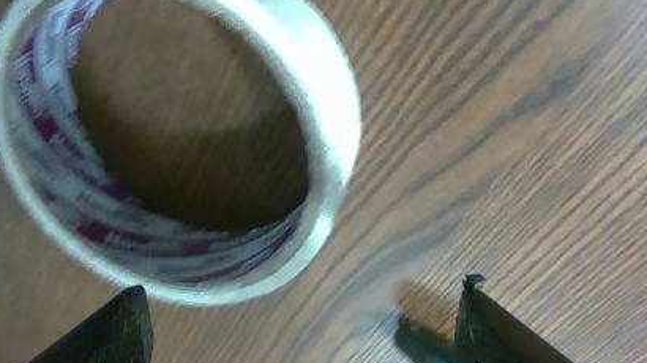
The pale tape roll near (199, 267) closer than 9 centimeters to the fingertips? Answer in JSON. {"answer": true}
